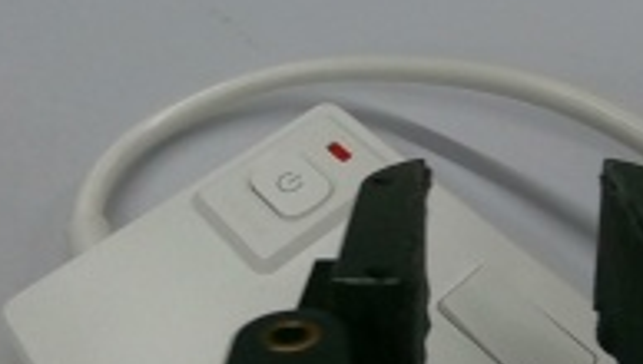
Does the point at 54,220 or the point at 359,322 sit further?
the point at 54,220

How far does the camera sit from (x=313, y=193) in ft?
0.518

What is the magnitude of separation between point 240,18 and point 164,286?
12.2 centimetres

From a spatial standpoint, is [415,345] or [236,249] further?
[236,249]

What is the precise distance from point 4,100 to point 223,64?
0.214ft

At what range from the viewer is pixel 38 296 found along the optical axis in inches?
6.11

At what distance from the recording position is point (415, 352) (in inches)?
2.98

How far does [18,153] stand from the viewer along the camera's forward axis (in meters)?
0.219

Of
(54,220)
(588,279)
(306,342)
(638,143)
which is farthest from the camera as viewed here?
(54,220)

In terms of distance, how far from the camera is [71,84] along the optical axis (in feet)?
0.774

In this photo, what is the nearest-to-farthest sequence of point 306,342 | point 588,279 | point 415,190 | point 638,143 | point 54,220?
point 306,342
point 415,190
point 638,143
point 588,279
point 54,220

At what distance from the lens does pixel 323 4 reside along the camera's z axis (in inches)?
9.73

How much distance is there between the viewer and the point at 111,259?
0.517 ft

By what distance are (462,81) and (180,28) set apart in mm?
111

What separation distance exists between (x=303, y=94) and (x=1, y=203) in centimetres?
8.5

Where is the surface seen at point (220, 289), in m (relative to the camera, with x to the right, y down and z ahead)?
(-0.019, 0.021, 0.148)

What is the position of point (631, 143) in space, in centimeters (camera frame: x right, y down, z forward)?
(6.6, -0.8, 14.5)

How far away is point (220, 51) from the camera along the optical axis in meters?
0.237

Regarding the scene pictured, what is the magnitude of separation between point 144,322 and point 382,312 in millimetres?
83

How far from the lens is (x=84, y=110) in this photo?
0.227 metres

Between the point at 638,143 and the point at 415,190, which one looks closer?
the point at 415,190

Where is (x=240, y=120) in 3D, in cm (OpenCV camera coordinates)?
(-2.2, -1.8, 21.5)

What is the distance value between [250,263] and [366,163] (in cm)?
3.3
